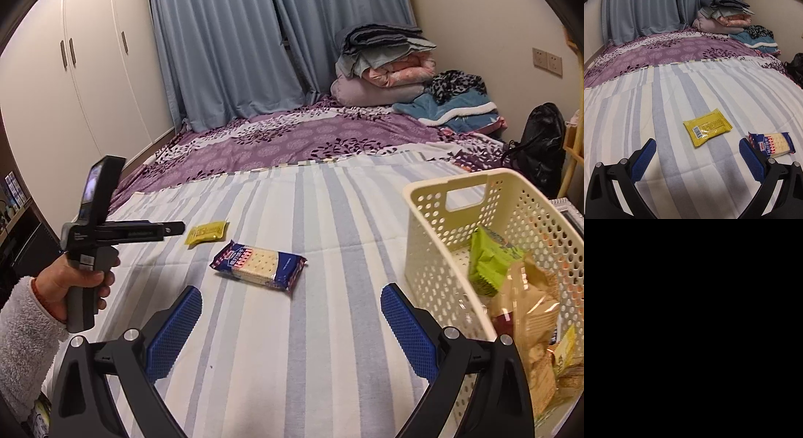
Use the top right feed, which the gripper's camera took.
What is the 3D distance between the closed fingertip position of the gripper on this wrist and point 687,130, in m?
0.058

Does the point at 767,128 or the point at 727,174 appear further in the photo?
the point at 767,128

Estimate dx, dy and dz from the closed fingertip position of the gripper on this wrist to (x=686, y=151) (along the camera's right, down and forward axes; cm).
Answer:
(-1.7, 3.3, 3.1)

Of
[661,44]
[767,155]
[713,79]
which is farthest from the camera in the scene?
[661,44]

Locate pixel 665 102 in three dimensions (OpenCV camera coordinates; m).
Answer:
(-0.064, -0.015, 0.235)

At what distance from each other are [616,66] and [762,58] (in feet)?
3.636

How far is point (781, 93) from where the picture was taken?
26.6 cm

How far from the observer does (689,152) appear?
0.526ft

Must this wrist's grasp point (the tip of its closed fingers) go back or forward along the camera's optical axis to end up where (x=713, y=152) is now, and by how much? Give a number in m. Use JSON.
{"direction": "forward", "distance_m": 0.029}

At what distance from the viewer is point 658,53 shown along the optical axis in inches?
22.18

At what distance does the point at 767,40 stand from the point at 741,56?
2.032ft

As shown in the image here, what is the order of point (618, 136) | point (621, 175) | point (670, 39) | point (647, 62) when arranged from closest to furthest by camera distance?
point (621, 175) → point (618, 136) → point (647, 62) → point (670, 39)

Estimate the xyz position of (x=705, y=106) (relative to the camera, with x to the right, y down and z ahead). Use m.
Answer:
(0.025, -0.007, 0.223)

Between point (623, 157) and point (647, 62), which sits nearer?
point (623, 157)

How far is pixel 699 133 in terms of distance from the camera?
16.9 cm

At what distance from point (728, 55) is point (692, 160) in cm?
67.4

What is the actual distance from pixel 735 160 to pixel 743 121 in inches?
3.32

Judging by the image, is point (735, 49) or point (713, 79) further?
point (735, 49)

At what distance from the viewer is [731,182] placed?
12.6cm

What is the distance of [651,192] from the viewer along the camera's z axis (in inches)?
4.47

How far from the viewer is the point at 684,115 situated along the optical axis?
0.684 ft

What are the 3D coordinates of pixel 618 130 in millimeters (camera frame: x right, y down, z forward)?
(-165, 45, 183)

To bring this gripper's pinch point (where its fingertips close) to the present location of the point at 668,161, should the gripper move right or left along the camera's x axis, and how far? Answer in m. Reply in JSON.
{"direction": "left", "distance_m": 0.045}

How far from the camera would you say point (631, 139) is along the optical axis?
0.558 feet

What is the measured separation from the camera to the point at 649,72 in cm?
42.4

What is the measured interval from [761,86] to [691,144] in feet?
0.947

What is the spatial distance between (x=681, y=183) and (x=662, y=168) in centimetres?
3.8
